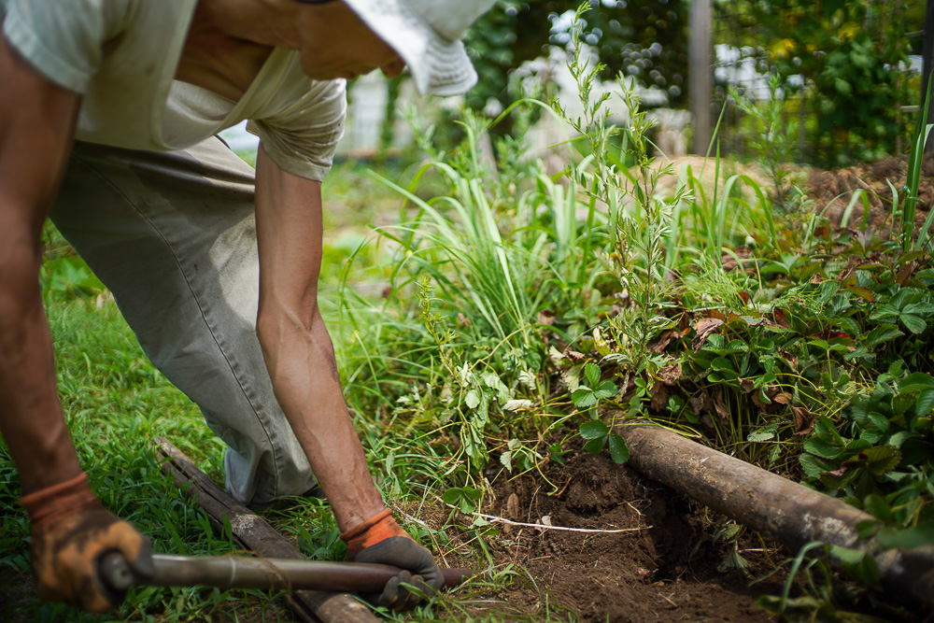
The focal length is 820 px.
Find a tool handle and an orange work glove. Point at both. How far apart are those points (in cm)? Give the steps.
Tool handle: at (257, 573), depth ≈ 102.9 cm
Orange work glove: at (79, 544), depth ≈ 91.2 cm
Offset across the image ≈ 18.2 cm
Depth offset = 102.9 − 91.2 = 11.7 cm
Straight-line distance = √(offset across the image² + depth offset²) = √(18.2² + 11.7²) = 21.6 cm
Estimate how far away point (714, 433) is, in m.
1.386
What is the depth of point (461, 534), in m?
1.381
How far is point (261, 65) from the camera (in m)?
1.130
